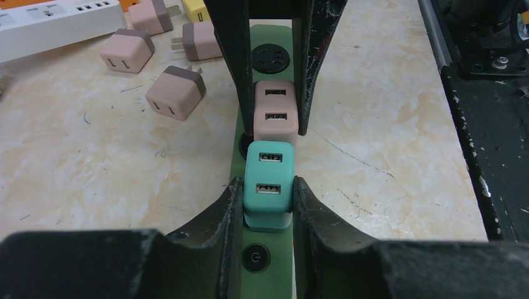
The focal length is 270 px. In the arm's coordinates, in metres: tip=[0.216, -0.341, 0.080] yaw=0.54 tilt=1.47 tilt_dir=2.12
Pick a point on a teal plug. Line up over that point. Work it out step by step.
Teal plug: pixel (269, 183)
Going straight down, the gripper lands at: (268, 184)
Gap right in the picture ≈ 0.001 m
Gap up in the picture ≈ -0.005 m
Picture right, in the arm's axes = (cos(yaw), sin(yaw)) = (cos(0.54), sin(0.54)) = (0.858, 0.514)
Picture up, in the arm's axes = (-sin(yaw), cos(yaw)) = (-0.514, 0.858)
Move = gap right × picture right + gap up × picture up = 0.001 × (0.858, 0.514) + (-0.005) × (-0.514, 0.858) = (0.003, -0.004) m
Goal = tip + move = (0.216, -0.341) + (0.003, -0.004) = (0.219, -0.345) m
Distance to move = √(0.003² + (-0.004)²) = 0.005 m
Lined up before moving (within 0.02 m)? 0.005 < 0.02, so yes
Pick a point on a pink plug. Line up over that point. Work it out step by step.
Pink plug: pixel (276, 112)
Going straight down, the gripper lands at: (268, 184)
Gap right in the picture ≈ 0.006 m
Gap up in the picture ≈ 0.037 m
Picture right, in the arm's axes = (cos(yaw), sin(yaw)) = (cos(0.54), sin(0.54)) = (0.858, 0.514)
Picture up, in the arm's axes = (-sin(yaw), cos(yaw)) = (-0.514, 0.858)
Move = gap right × picture right + gap up × picture up = 0.006 × (0.858, 0.514) + 0.037 × (-0.514, 0.858) = (-0.014, 0.035) m
Goal = tip + move = (0.216, -0.341) + (-0.014, 0.035) = (0.202, -0.306) m
Distance to move = √((-0.014)² + 0.035²) = 0.038 m
Lined up before moving (within 0.02 m)? 0.038 ≥ 0.02, so no
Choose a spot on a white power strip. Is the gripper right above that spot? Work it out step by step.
White power strip: pixel (57, 21)
Going straight down, the gripper lands at: (268, 184)
Gap right in the picture ≈ -0.241 m
Gap up in the picture ≈ 0.220 m
Picture right, in the arm's axes = (cos(yaw), sin(yaw)) = (cos(0.54), sin(0.54)) = (0.858, 0.514)
Picture up, in the arm's axes = (-sin(yaw), cos(yaw)) = (-0.514, 0.858)
Move = gap right × picture right + gap up × picture up = -0.241 × (0.858, 0.514) + 0.220 × (-0.514, 0.858) = (-0.320, 0.065) m
Goal = tip + move = (0.216, -0.341) + (-0.320, 0.065) = (-0.104, -0.276) m
Distance to move = √((-0.320)² + 0.065²) = 0.327 m
Lined up (within 0.02 m)? 0.327 ≥ 0.02, so no
